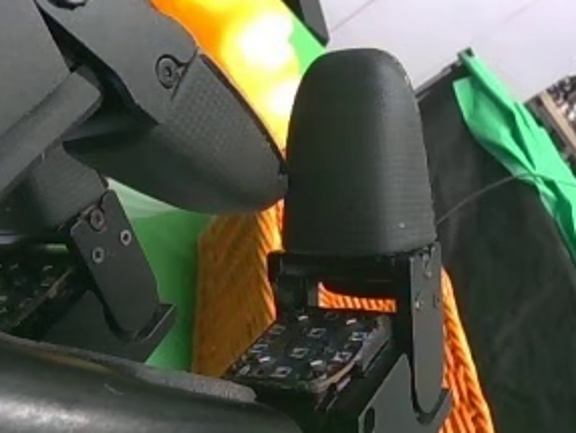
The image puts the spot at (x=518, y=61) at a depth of 2749 millimetres.
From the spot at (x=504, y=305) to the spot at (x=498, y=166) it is 232 millimetres.
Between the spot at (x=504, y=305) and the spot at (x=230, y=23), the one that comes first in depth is the spot at (x=230, y=23).
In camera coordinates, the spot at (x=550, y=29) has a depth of 2679 millimetres.
